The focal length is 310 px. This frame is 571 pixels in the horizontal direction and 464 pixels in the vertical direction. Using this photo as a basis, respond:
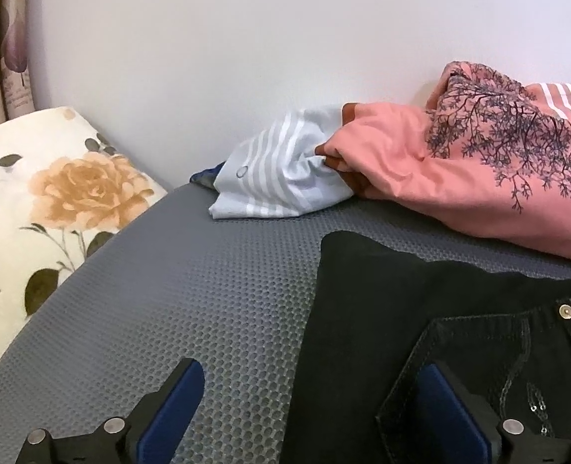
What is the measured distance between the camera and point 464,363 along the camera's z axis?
111 mm

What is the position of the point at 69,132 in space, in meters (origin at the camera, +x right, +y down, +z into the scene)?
(-0.354, -0.176, 0.391)

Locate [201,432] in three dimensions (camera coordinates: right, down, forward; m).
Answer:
(-0.046, 0.099, 0.127)

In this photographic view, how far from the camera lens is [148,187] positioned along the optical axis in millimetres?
418

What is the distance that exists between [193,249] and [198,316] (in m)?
0.086

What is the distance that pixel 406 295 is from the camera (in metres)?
0.137

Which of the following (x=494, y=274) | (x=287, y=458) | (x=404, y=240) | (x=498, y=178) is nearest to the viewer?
(x=287, y=458)

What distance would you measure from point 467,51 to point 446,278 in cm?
33.0

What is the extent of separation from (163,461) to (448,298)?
14.1 cm

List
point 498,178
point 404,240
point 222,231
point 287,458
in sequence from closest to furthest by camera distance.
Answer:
1. point 287,458
2. point 498,178
3. point 404,240
4. point 222,231

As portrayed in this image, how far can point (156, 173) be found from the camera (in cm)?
53.4

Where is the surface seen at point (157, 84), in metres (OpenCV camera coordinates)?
(-0.217, -0.253, 0.444)

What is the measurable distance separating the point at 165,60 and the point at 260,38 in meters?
0.166

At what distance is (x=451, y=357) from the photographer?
0.114 metres

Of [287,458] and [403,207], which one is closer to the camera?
[287,458]

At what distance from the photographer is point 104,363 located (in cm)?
16.6

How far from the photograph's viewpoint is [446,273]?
5.72 inches

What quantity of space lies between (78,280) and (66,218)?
0.324 feet

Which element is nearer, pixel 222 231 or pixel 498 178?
pixel 498 178

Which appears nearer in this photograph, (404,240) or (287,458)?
(287,458)

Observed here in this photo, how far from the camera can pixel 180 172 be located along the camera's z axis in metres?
0.521

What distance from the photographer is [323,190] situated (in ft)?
0.968

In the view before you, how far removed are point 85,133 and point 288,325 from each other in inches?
18.54
